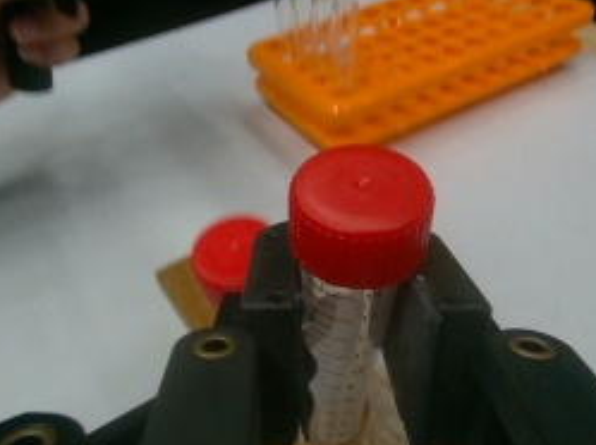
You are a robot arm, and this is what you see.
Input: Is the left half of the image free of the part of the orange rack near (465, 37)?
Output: yes
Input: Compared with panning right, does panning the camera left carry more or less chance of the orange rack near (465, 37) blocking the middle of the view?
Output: less
